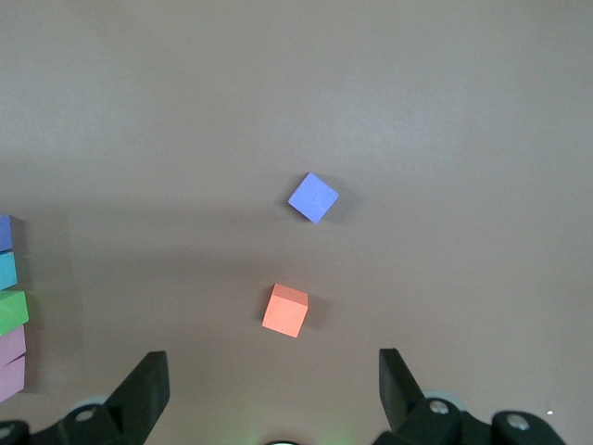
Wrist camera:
**Is the gripper's aim off the purple block seen at column 313, row 197 by no more than 4 cm? Write 1 for yes and 0 for no.**
0

**How far ahead of your fingertips is the orange block seen at column 289, row 303, counting only the way the gripper faces? Answer in cm.**
Around 42.3 cm forward.

**How far in the gripper's pointing direction does the purple block seen at column 313, row 197 lie beyond the fingertips? Answer in cm.**
41.3 cm from the fingertips.

